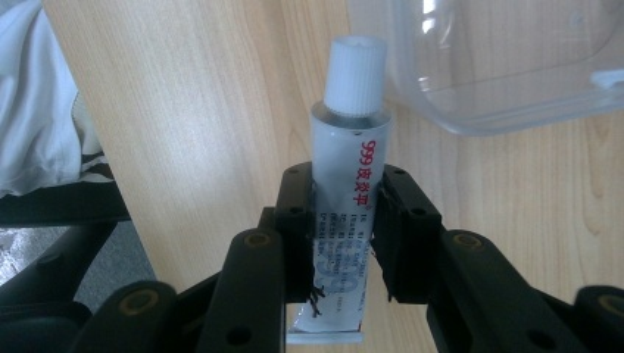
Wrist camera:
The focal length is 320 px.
Work out whether point <537, 241> or the tube at pixel <349, 165> is the more distant one.
Point <537, 241>.
Point <406, 215> to point <583, 90>, how far in cm? Don't use digits.
Twenty-four centimetres.
what is distance of point <195, 268> to the camera
Use cm. Don't use digits.
Twenty-five centimetres.
Find the distance between point <501, 146> and the camera. Use cm. Don't use digits.
Twenty-three centimetres.
Where along the depth axis is point <583, 90>, counting from the camera in cm? Don't use digits.
Twenty-two centimetres.
What distance is point <164, 165> from the camera at in cm? Don't use digits.
Twenty-two centimetres.
